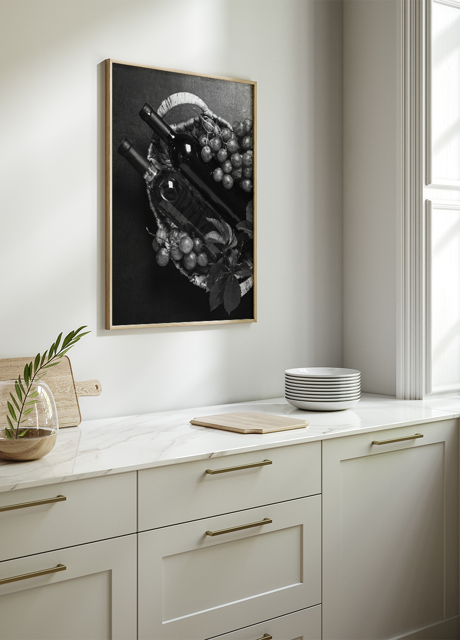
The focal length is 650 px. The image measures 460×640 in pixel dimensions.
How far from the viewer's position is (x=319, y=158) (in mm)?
2758

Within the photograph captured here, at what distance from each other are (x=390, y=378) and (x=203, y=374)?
0.78m

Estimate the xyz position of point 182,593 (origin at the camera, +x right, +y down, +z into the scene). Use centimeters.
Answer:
(-13, 73, 173)

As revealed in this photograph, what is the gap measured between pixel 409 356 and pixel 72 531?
1.53m

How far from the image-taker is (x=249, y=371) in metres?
2.59

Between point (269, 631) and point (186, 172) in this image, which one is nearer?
point (269, 631)

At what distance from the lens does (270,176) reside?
2609mm

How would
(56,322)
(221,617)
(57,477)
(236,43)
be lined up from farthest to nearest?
(236,43), (56,322), (221,617), (57,477)

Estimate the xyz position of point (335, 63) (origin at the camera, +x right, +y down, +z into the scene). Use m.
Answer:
(0.45, -1.09, 2.79)

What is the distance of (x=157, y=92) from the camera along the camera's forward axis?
229cm

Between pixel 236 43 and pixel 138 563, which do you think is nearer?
pixel 138 563

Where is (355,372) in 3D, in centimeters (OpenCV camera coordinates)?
(47, 20, 243)

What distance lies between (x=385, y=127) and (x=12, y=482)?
77.5 inches

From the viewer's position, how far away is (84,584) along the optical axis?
5.20 ft

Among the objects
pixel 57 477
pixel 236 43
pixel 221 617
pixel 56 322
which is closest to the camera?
pixel 57 477

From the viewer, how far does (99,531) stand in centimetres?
159

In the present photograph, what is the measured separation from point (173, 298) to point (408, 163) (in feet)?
3.47

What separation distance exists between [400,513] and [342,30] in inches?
78.5

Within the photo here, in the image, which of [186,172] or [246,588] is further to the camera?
[186,172]

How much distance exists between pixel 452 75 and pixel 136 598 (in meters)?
2.23

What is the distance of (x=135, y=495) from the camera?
1646 mm

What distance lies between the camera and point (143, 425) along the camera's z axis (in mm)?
2104

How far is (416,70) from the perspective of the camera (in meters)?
2.52
